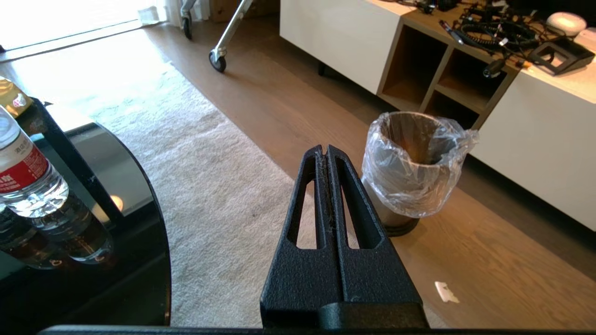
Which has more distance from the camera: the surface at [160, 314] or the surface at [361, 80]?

Farther: the surface at [361, 80]

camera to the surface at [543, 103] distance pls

Maybe 76.8 cm.

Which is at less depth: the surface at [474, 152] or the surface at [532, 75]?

Should be the surface at [532, 75].

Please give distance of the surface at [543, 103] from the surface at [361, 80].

About 61.2 cm apart.

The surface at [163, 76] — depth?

Roughly 137.9 cm from the viewpoint.

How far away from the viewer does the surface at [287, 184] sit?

It's roughly 102.4 cm from the lens.

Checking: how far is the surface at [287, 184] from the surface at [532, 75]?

73.4 cm

